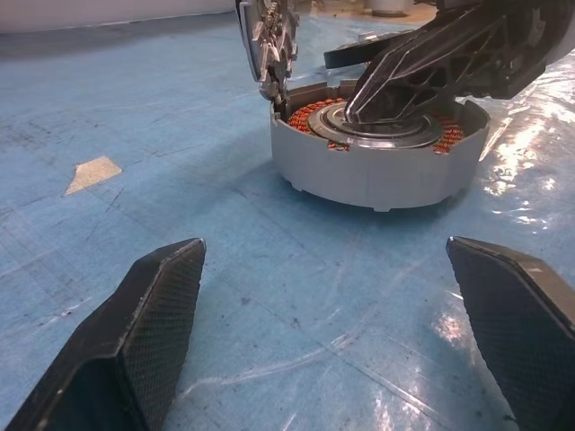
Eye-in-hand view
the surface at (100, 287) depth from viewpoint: 123mm
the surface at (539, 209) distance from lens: 164mm
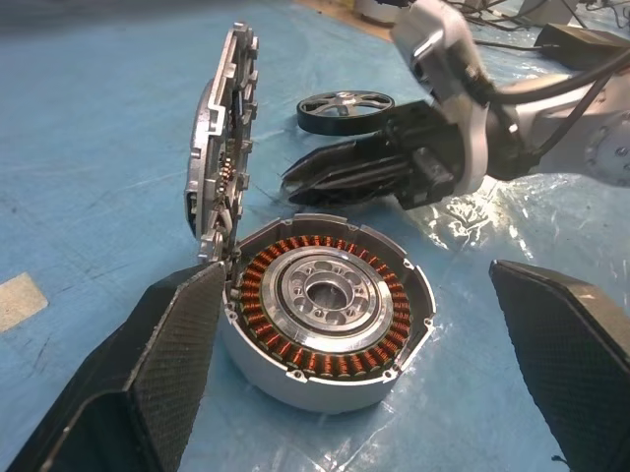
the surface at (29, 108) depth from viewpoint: 306mm
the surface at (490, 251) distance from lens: 285mm
